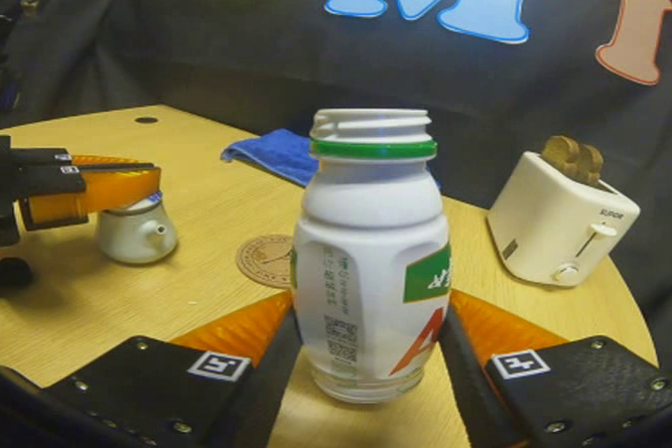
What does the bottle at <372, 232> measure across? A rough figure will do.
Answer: Around 5 centimetres across.
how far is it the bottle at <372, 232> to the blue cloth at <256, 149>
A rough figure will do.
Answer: Around 45 centimetres.
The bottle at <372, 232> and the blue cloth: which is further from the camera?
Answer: The blue cloth lies farther out.
